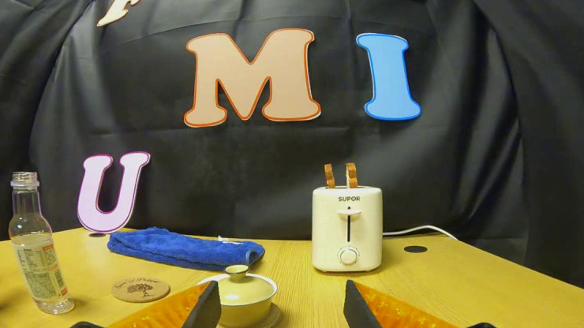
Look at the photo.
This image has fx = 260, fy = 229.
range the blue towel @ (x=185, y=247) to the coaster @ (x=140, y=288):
16.9 cm
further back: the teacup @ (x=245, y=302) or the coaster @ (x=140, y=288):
The coaster
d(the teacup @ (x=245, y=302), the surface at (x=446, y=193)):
65.3 cm
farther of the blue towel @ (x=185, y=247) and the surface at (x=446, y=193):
The surface at (x=446, y=193)
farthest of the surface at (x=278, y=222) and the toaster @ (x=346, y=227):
The surface at (x=278, y=222)
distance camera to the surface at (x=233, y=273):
23.3 cm
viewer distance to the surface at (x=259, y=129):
68.1 cm
